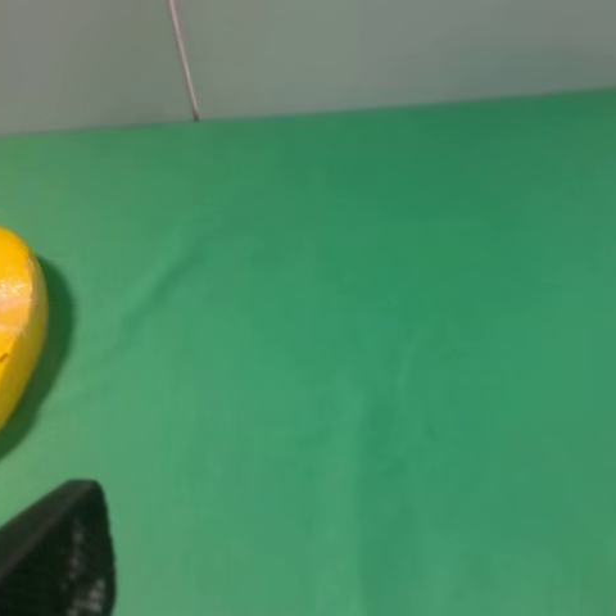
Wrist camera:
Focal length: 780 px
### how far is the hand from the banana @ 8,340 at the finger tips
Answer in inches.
About 15.5 in

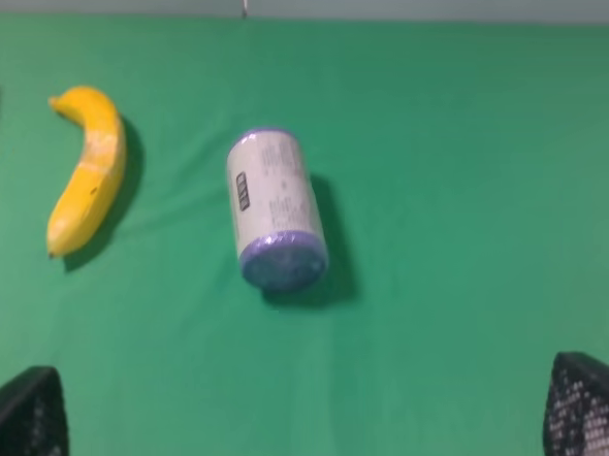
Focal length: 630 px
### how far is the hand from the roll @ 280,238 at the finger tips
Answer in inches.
About 11.7 in

